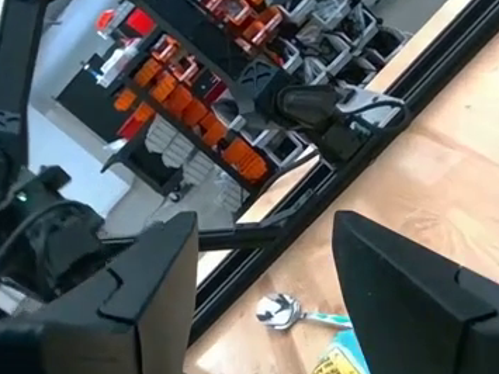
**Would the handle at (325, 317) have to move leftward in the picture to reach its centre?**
yes

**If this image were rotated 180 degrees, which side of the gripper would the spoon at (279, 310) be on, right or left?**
left

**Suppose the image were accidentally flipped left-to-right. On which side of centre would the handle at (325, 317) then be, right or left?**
left

